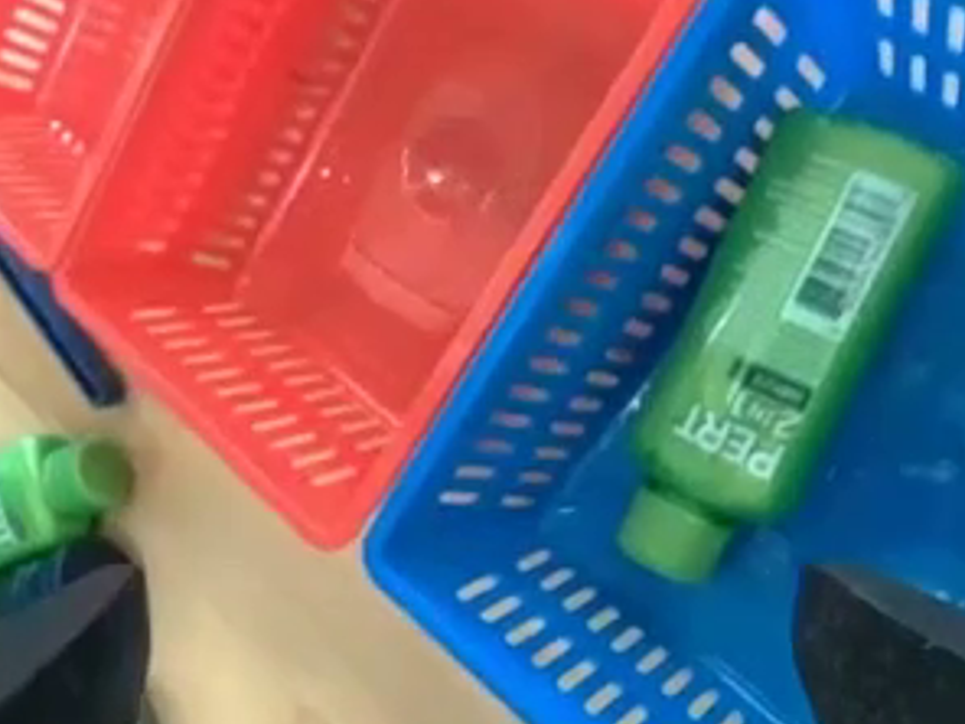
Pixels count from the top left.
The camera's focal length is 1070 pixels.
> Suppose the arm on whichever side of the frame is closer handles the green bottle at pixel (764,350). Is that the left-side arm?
no
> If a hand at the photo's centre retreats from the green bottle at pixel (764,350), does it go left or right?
left
